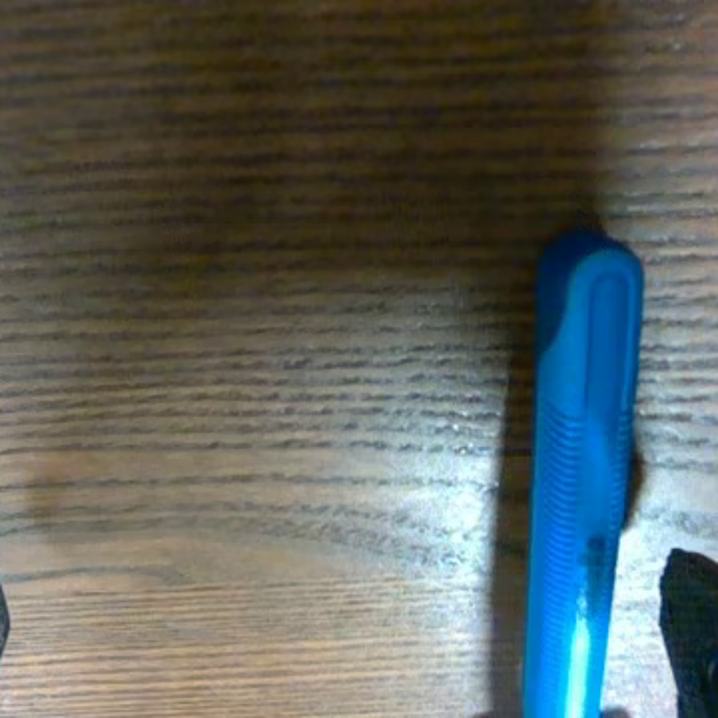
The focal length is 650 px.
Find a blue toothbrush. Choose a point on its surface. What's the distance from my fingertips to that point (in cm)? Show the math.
Where the fingertips would meet: pixel (314, 594), depth ≈ 9.5 cm
Blue toothbrush: pixel (589, 268), depth ≈ 7.5 cm
Ahead = object depth - fingertip depth = 7.5 - 9.5 = -2.0 cm
Right of the fingertips ≈ 3.2 cm
Down from the fingertips ≈ -4.5 cm
Total distance = √(ahead² + right² + down²) = √((-2.0)² + 3.2² + (-4.5)²) = 5.9 cm
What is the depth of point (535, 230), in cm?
8.0
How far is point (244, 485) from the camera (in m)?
0.10
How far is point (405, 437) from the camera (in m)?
0.09
